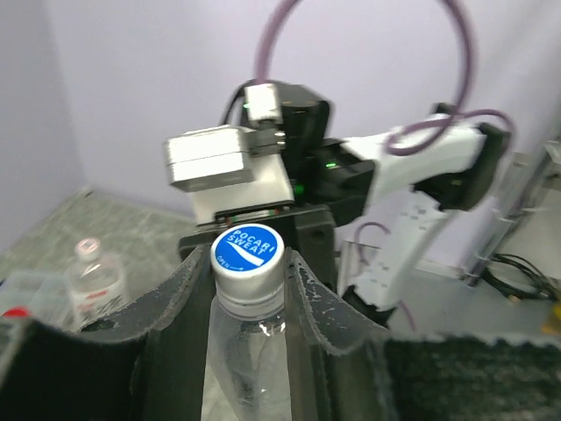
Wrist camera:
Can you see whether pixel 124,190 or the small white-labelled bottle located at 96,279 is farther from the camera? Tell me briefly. Pixel 124,190 is farther.
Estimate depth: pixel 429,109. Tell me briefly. 0.726 m, roughly.
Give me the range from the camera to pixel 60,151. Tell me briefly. Its depth is about 0.886 m.
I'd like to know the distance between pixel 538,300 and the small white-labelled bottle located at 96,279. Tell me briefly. About 0.928 m.
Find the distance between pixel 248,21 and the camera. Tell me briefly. The camera is 0.699 m from pixel 248,21.
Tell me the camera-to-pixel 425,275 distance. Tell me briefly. About 0.894 m.
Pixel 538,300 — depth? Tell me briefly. Estimated at 0.878 m.
